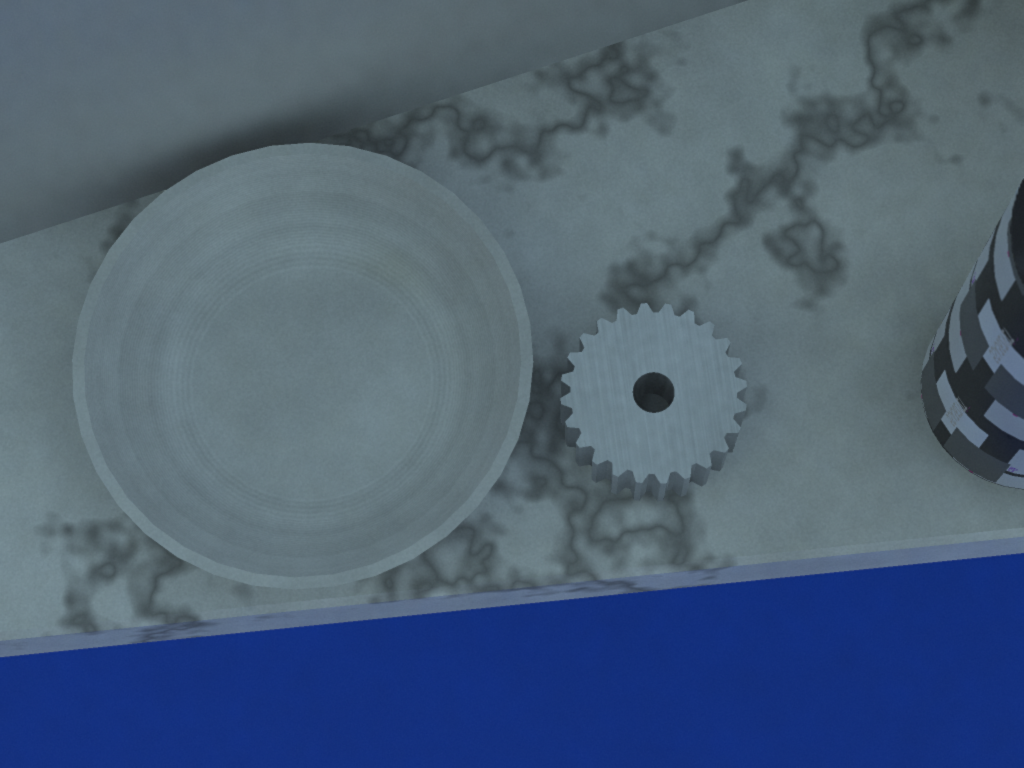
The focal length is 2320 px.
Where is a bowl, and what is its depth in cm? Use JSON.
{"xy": [302, 366], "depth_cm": 60.2}
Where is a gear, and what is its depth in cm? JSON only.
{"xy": [666, 372], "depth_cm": 58.1}
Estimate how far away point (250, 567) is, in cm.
57.0
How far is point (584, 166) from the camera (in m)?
0.618
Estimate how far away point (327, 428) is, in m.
0.598
